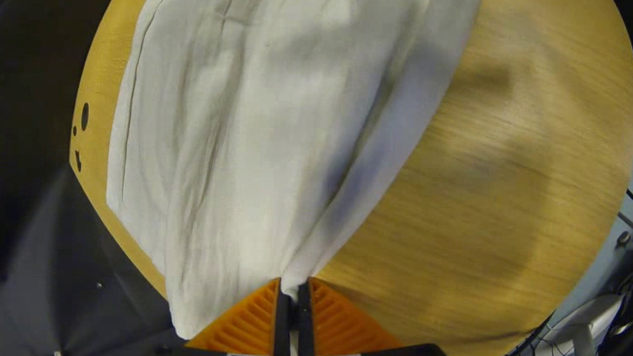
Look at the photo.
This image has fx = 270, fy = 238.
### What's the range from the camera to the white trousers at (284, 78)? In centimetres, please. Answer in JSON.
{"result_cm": 13.3}

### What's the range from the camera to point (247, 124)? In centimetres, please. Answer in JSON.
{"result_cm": 14.8}

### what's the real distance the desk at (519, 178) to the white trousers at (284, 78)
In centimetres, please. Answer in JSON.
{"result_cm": 12.8}

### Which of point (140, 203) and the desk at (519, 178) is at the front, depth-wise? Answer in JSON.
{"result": "desk at (519, 178)"}

